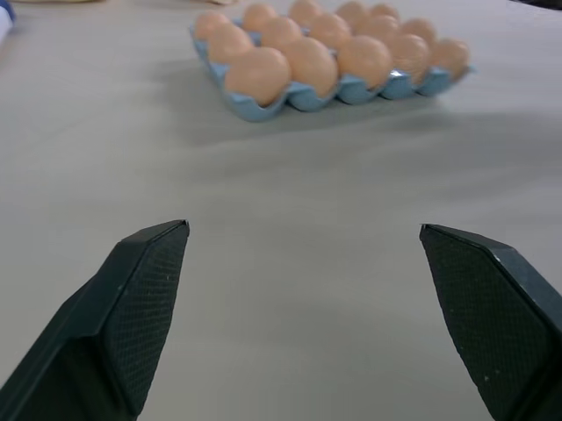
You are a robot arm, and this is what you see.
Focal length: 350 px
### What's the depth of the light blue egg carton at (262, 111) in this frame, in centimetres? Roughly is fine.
26 centimetres

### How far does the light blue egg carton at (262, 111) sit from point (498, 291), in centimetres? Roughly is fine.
22 centimetres

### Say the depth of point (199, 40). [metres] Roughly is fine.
0.29 metres

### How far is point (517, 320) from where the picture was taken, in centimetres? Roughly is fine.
6 centimetres

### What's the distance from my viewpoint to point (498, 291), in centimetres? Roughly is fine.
7 centimetres

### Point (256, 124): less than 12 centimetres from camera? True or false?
False

